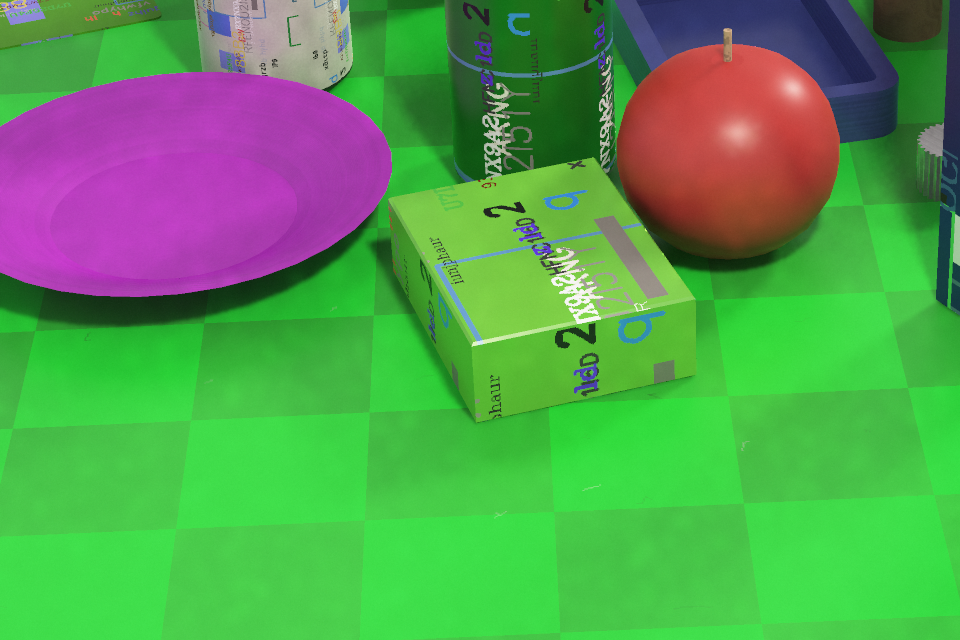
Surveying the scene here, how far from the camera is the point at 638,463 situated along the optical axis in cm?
77.8

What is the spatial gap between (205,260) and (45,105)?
0.10 meters

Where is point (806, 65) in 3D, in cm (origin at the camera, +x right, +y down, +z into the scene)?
(11.3, -8.8, 96.4)

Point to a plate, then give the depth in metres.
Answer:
(183, 183), 0.914 metres

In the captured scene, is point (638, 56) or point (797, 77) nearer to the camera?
point (797, 77)

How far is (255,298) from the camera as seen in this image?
2.823 ft

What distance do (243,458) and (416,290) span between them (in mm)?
85

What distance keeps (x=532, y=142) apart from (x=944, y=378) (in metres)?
0.16

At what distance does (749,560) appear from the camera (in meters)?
0.74

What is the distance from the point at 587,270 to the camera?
2.664 feet

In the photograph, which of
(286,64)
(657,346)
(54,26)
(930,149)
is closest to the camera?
(657,346)

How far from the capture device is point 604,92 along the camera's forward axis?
0.89 meters

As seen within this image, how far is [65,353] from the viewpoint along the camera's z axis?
0.84 m

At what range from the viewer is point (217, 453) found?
792mm

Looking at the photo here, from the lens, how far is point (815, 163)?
83.6 cm

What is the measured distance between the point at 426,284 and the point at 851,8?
0.738 ft

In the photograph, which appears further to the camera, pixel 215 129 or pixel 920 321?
pixel 215 129

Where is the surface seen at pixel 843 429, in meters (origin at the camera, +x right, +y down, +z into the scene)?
(0.103, 0.031, 0.787)
